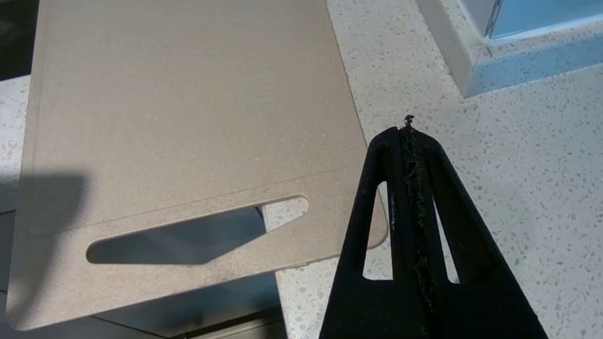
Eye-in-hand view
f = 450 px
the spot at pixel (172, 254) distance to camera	33.2 centimetres.
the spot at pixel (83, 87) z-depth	40.9 centimetres.
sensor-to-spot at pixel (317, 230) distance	31.2 centimetres.
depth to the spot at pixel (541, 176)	31.8 centimetres.
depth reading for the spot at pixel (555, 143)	32.8 centimetres.
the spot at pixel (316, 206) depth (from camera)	32.2 centimetres.
